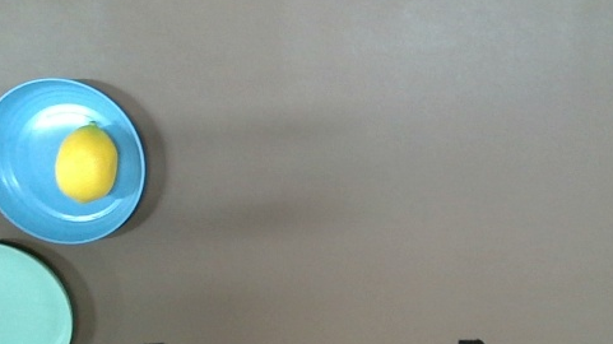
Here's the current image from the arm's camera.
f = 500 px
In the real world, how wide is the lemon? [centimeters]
7.0 cm
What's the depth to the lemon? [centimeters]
53.6 cm
